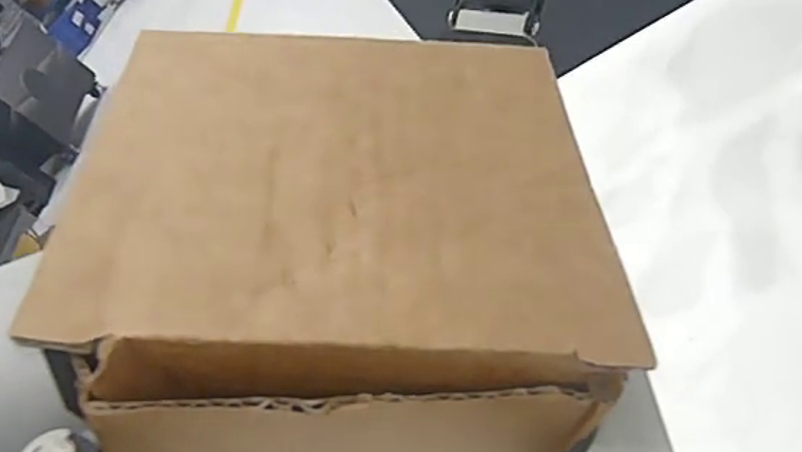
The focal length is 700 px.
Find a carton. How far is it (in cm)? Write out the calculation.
Pixel: (323, 271)
Opposite edges: (21, 306), (641, 318)
Size in the image = sqrt((641 - 21)^2 + (318 - 306)^2) = 620 px
Real size: about 8.7 cm
Depth = focal length * real size / size in the image = 700 * 8.7 / 620 = 9.8 cm
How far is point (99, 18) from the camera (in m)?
5.897
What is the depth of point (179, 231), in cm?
10.5
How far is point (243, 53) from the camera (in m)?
0.136
